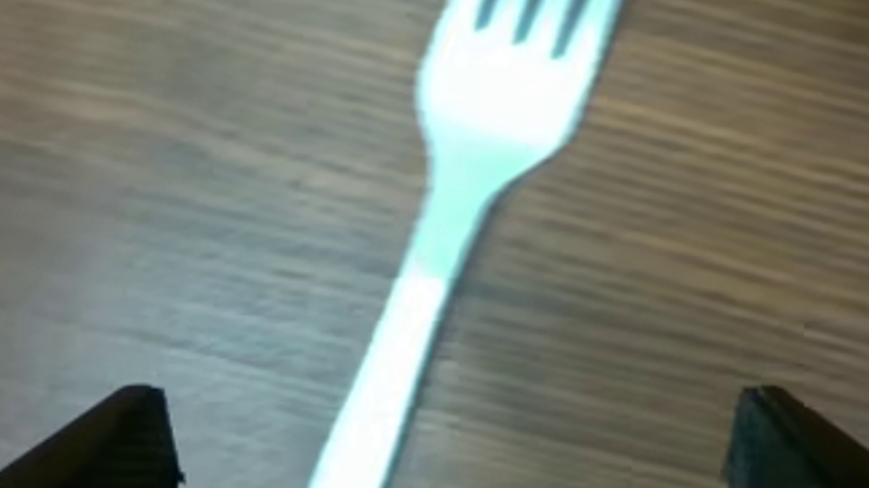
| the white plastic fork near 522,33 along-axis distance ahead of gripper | 7 cm. |
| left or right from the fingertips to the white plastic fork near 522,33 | Right. |
